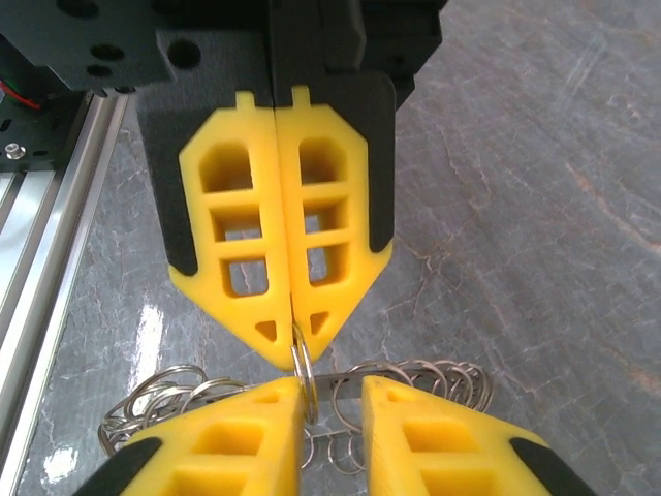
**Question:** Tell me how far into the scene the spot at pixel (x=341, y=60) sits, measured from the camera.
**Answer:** I'd estimate 8.4 cm.

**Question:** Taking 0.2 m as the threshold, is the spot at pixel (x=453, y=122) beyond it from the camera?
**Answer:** Yes.

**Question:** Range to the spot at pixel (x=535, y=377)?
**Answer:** I'd estimate 24.5 cm.

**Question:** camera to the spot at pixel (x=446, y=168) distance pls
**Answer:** Maybe 33.9 cm.

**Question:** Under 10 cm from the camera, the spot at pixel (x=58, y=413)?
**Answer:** No.

